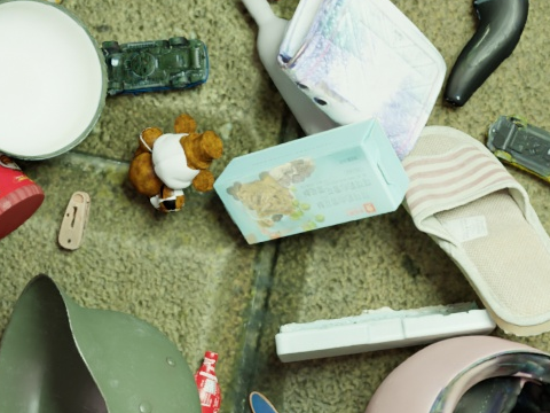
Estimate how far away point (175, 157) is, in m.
0.981
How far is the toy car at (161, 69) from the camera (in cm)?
105.8
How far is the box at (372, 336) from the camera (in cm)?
98.3
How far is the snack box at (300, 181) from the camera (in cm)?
98.8
